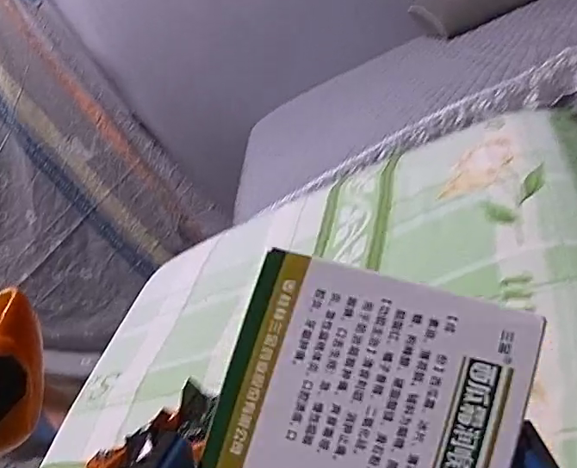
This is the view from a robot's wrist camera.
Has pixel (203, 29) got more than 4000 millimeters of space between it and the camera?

no

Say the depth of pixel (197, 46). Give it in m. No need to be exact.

around 1.98 meters

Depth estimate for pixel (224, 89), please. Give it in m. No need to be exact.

around 2.06 meters

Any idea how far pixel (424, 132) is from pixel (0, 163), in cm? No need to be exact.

around 132 centimeters

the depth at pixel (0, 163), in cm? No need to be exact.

around 156 centimeters

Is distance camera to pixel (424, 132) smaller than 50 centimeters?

no

